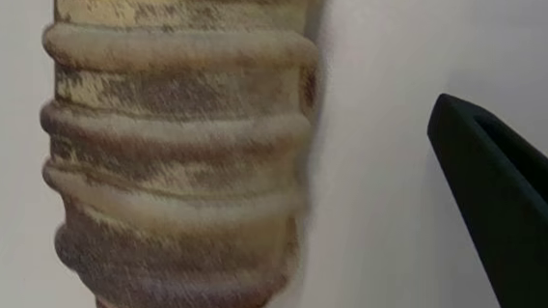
From the viewpoint of this photo, the ridged tan striped long bread located at (181, 75) is 13.1 cm away.
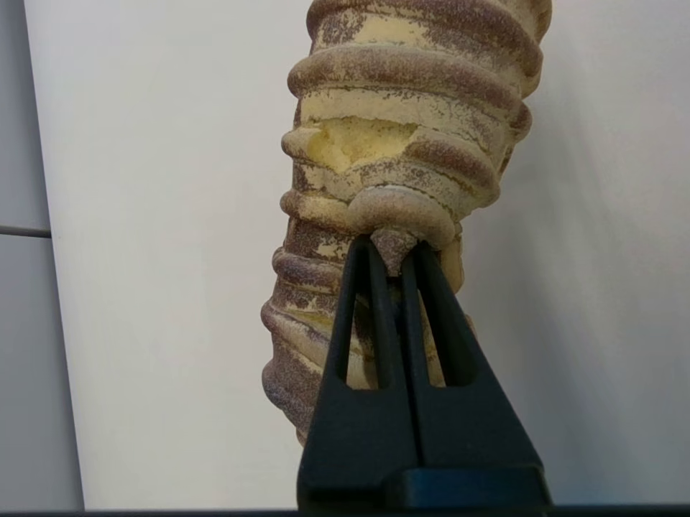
From the viewpoint of this photo, the bread located at (404, 92) is 10.7 cm away.
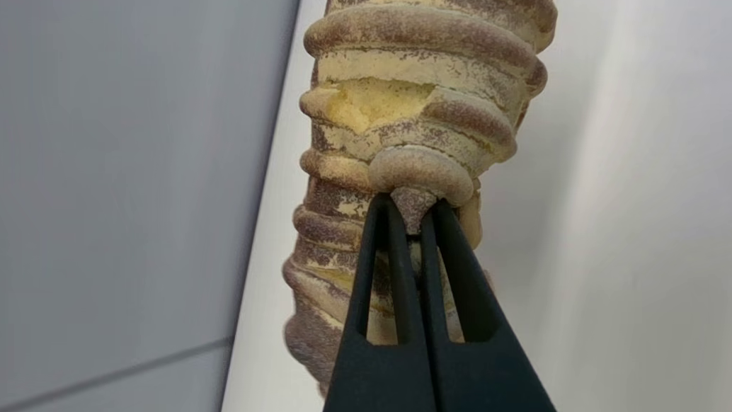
From the viewpoint of this photo, the loaf located at (413, 103) is 10.9 cm away.
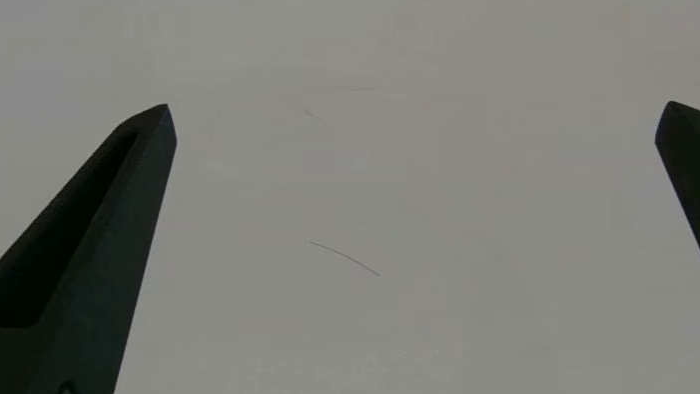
From the viewpoint of this photo, point (350, 206) is 26.9 cm away.
